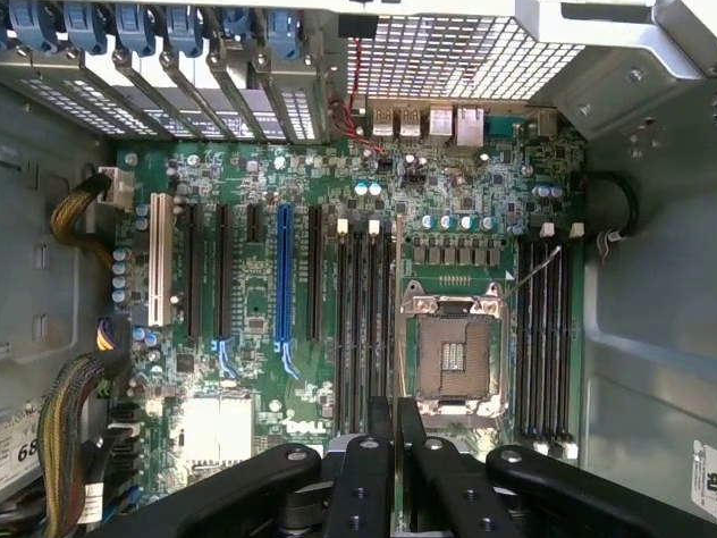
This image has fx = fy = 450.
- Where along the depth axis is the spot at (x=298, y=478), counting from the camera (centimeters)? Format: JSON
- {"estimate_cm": 9}
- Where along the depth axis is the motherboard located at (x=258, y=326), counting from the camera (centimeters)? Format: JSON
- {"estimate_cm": 30}
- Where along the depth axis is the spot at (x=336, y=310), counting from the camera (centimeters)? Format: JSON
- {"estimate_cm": 30}
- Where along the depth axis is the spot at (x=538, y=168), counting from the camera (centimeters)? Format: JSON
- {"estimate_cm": 31}
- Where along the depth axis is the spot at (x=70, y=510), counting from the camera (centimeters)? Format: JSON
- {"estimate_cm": 23}
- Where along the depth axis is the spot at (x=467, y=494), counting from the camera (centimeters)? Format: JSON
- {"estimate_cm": 8}
